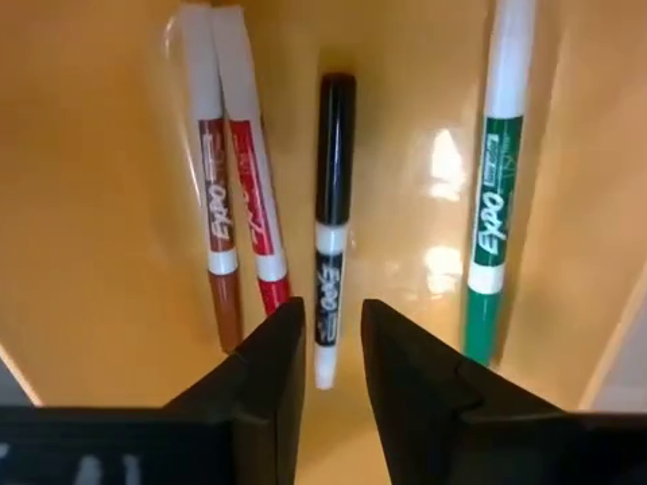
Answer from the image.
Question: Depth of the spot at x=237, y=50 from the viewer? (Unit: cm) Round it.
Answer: 12 centimetres

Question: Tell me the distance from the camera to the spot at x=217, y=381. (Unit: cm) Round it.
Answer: 6 centimetres

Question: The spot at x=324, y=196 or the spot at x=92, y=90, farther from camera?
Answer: the spot at x=324, y=196

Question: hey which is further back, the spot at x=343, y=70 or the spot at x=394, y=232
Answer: the spot at x=394, y=232

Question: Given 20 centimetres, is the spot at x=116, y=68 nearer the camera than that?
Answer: yes

